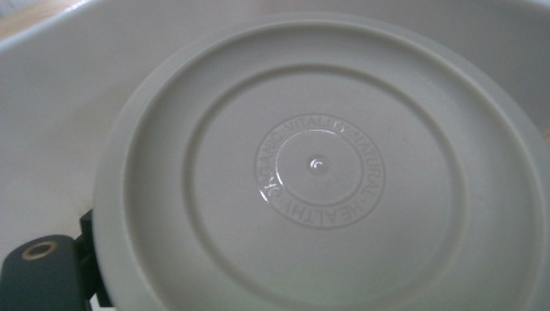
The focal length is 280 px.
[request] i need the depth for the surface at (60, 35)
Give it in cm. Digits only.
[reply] 8.8
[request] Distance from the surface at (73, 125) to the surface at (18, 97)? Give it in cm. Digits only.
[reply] 1.9
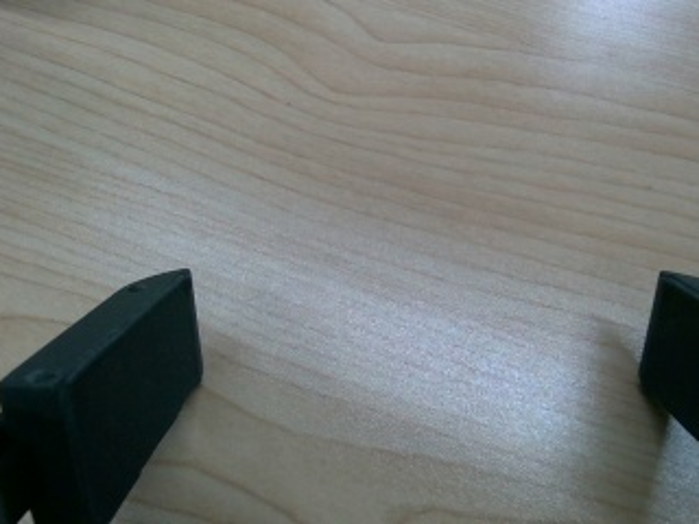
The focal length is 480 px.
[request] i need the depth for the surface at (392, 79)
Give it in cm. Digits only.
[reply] 13.8
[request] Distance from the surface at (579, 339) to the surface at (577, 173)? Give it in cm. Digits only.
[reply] 4.5
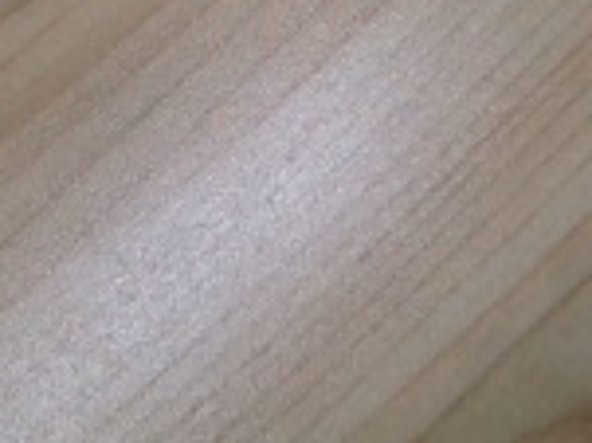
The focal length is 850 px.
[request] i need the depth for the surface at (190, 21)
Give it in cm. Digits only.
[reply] 12.7
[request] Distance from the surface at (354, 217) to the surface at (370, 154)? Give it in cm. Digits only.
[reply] 1.0
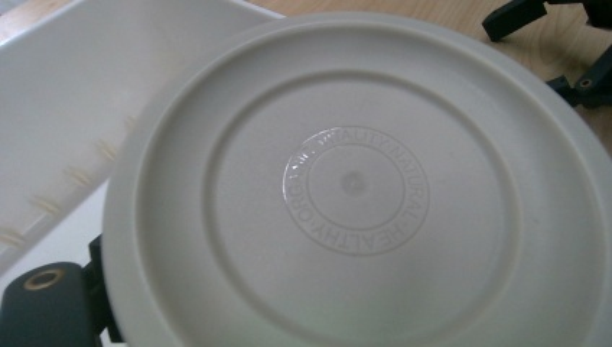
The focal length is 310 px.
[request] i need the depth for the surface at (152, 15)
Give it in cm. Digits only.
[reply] 19.6
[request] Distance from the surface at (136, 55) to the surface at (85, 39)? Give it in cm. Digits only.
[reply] 3.1
